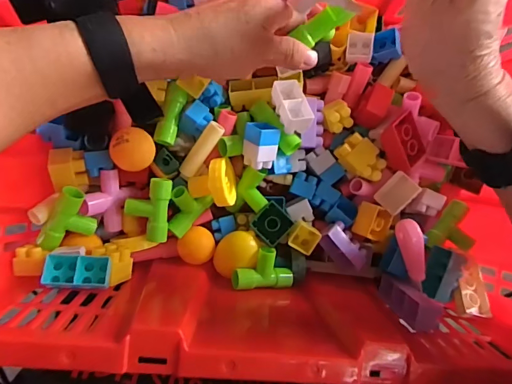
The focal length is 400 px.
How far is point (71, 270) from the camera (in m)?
0.309
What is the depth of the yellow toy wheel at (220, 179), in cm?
36.3
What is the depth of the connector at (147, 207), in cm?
36.4
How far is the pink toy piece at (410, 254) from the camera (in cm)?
34.5
